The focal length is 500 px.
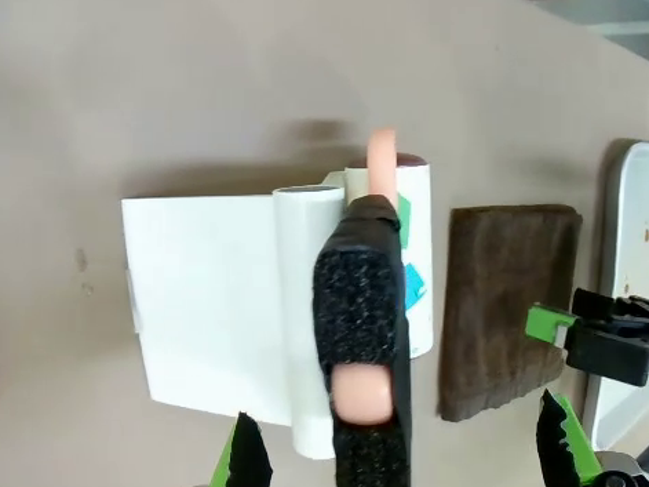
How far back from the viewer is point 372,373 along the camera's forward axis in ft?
0.390

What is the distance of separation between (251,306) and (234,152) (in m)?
0.089

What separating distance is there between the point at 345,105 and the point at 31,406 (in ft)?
0.770

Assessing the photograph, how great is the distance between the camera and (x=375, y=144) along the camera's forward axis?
0.715 ft

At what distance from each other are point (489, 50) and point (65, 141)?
0.290 meters

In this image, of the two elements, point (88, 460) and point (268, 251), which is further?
point (88, 460)

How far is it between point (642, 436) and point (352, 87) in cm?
78.3

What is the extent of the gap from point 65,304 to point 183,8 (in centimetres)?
15.3

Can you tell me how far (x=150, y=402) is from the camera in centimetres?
24.3

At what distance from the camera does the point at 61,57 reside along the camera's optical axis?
0.648 ft

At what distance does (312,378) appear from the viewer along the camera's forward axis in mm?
186

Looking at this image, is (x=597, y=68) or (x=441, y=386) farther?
(x=597, y=68)

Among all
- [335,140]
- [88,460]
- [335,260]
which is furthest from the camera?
[335,140]

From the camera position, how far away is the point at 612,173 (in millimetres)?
449

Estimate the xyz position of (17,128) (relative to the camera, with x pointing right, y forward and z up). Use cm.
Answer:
(-13.9, 19.2, 5.4)

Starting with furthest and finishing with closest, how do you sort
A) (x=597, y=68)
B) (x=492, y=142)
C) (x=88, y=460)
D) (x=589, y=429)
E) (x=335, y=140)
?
(x=589, y=429)
(x=597, y=68)
(x=492, y=142)
(x=335, y=140)
(x=88, y=460)

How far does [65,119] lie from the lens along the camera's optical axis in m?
0.204

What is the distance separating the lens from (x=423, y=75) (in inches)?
12.17

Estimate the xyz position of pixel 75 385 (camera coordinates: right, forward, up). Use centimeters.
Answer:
(-12.6, 22.1, -6.8)

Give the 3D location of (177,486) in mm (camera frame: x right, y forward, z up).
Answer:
(-89, 256, -138)

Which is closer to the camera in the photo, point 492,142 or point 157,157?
point 157,157

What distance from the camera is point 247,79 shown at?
0.248 m

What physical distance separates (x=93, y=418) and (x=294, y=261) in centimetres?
14.5
